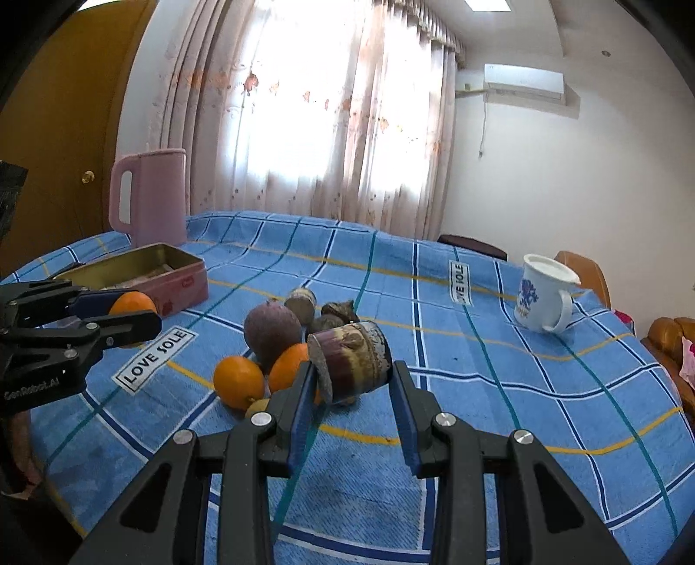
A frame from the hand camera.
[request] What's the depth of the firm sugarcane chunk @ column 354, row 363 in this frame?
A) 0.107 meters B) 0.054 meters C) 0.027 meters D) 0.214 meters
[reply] A)
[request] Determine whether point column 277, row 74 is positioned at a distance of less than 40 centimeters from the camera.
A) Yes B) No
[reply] B)
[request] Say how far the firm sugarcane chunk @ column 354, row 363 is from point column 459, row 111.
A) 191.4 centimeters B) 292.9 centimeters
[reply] B)
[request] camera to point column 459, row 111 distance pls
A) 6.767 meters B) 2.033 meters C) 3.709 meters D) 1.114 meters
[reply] B)
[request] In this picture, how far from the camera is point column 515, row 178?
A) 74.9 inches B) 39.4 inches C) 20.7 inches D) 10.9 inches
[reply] A)
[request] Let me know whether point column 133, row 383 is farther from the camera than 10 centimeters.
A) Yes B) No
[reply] A)
